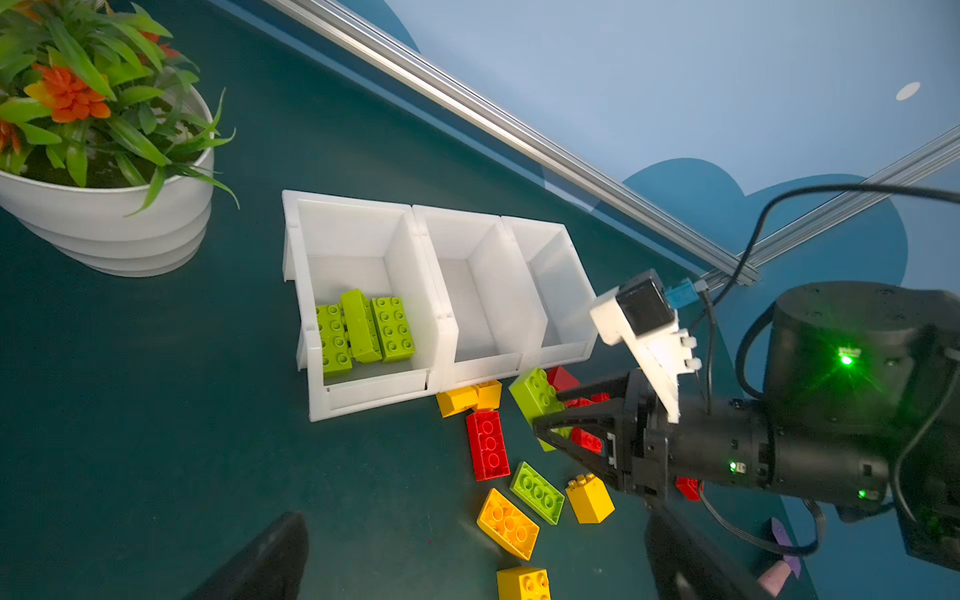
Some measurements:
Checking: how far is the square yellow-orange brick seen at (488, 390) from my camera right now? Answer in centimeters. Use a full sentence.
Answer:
The depth of the square yellow-orange brick seen at (488, 390) is 37 cm.
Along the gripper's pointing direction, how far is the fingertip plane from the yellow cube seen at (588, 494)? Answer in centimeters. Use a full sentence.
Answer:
Depth-wise, along the approach, the yellow cube seen at (588, 494) lies in front of the fingers by 20 cm.
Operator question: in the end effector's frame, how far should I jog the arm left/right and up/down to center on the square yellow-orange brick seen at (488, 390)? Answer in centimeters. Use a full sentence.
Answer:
To center the square yellow-orange brick seen at (488, 390) on the tool axis, the gripper moves 2 cm right and 13 cm down.
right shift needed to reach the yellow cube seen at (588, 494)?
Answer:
Yes
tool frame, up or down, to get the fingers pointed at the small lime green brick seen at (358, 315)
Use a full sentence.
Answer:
To aim directly at the small lime green brick seen at (358, 315), the end effector must shift, in its own frame, down.
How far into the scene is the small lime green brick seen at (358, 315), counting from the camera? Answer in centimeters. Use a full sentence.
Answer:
Relative to the camera, the small lime green brick seen at (358, 315) sits at a depth of 32 cm.
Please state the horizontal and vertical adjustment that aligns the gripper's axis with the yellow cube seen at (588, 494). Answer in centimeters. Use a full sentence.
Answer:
To line the gripper up with the yellow cube seen at (588, 494) in its own frame, it should move 13 cm right and 24 cm down.
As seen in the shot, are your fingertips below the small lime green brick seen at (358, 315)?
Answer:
Yes.
